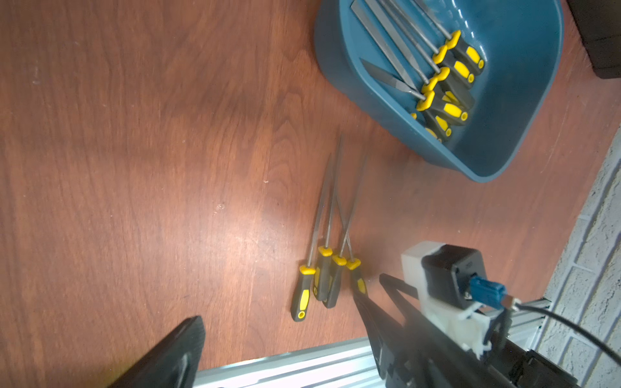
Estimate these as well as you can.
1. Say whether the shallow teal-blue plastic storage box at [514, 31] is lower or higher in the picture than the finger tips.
Higher
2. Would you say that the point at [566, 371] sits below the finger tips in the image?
Yes
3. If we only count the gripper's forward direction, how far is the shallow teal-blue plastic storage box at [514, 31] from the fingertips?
0.214m
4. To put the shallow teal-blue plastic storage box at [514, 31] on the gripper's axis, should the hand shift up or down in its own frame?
Up
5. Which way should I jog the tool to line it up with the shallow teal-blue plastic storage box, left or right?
Right
